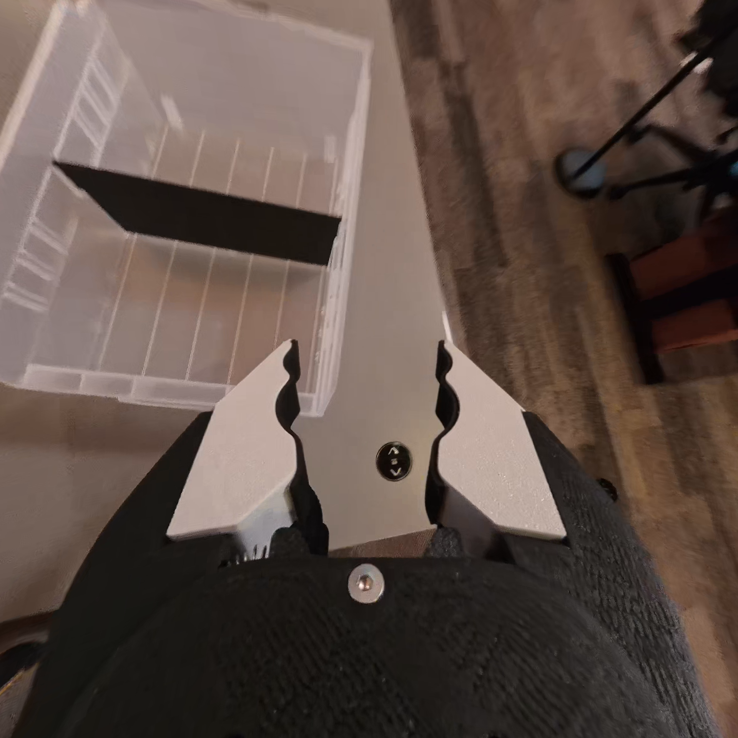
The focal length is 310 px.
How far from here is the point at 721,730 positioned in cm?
99.8

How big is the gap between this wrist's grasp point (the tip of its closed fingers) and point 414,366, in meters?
0.164

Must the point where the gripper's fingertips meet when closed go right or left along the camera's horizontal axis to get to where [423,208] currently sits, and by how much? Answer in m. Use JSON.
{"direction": "right", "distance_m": 0.062}

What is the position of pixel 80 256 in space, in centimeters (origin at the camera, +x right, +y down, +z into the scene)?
(-22.6, -8.8, 24.2)

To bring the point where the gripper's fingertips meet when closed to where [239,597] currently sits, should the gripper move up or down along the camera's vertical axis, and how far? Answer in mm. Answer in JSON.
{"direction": "down", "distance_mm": 49}

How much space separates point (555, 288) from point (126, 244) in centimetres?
137.9

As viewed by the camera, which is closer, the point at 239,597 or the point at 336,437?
the point at 239,597

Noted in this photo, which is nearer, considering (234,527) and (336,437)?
(234,527)

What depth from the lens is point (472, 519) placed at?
0.215ft

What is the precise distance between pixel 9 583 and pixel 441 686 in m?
0.340

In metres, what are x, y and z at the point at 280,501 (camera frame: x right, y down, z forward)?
(-0.020, 0.029, 0.068)

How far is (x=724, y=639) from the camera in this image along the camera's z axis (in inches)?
41.84

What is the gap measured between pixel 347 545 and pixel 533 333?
3.794 ft

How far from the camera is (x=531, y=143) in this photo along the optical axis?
4.516ft

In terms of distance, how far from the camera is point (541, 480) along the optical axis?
71 mm

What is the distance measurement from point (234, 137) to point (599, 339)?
1.398 m

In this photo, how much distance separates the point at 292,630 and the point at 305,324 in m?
0.271

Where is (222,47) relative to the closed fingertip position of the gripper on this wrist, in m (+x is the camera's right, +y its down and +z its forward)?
(-0.123, -0.256, 0.106)

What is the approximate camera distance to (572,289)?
4.121 ft

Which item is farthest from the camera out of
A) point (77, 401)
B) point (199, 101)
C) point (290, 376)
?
point (199, 101)

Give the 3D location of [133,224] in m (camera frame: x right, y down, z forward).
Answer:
(-0.204, -0.125, 0.268)

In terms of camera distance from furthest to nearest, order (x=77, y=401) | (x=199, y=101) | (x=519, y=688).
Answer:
(x=199, y=101) > (x=77, y=401) > (x=519, y=688)

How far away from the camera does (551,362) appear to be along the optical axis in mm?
1169

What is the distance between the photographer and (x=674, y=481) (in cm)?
115.7

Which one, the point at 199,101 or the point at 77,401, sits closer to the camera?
the point at 77,401

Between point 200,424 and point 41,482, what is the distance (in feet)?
0.857

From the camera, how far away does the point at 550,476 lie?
0.236 feet
